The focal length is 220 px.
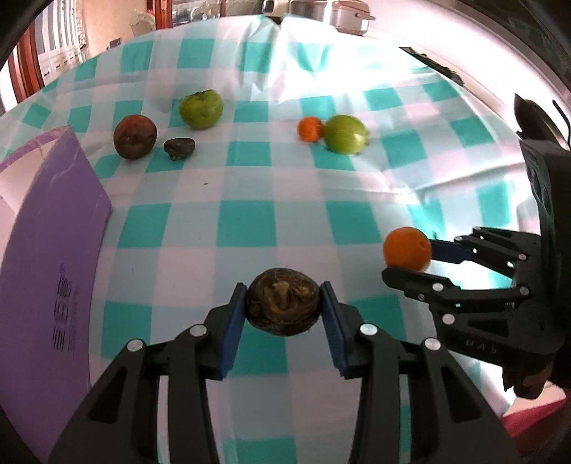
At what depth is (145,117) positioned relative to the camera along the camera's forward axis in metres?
0.227

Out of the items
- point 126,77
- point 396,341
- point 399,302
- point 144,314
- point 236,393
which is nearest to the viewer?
point 396,341

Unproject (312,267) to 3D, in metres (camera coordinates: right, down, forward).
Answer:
(0.026, 0.029, 0.198)

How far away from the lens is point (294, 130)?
0.311 m

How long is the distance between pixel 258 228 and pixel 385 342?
6.49 inches

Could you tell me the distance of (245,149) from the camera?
27.6cm

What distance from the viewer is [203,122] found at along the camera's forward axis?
0.280 meters

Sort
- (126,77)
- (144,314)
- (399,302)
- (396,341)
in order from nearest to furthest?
(396,341) → (144,314) → (399,302) → (126,77)

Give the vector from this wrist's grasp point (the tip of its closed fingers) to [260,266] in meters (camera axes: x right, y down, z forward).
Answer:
(-0.021, -0.007, 0.062)

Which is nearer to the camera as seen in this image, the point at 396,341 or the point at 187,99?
the point at 396,341

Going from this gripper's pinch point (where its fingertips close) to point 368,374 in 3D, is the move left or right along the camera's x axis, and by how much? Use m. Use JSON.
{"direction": "right", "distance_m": 0.028}

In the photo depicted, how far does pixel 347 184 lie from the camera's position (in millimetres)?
261

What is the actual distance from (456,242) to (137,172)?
0.361 metres

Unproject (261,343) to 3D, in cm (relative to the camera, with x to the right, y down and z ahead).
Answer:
(-1.8, 8.5, 15.7)

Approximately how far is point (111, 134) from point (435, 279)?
47.2 centimetres

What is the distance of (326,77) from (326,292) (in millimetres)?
371

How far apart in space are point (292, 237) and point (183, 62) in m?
0.334

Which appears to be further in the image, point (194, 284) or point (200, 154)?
point (200, 154)

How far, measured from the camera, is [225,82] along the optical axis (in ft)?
0.971

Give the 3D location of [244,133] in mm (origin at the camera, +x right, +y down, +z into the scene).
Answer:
(-58, -149, 297)

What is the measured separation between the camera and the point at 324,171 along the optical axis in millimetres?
269

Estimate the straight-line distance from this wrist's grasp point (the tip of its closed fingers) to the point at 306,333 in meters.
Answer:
0.059

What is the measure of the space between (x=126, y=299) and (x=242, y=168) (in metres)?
0.195

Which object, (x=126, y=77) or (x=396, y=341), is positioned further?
(x=126, y=77)

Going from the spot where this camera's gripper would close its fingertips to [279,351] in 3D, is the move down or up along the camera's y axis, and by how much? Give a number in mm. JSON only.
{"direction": "down", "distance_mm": 56}

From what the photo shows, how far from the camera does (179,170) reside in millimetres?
246

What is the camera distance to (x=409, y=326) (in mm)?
172
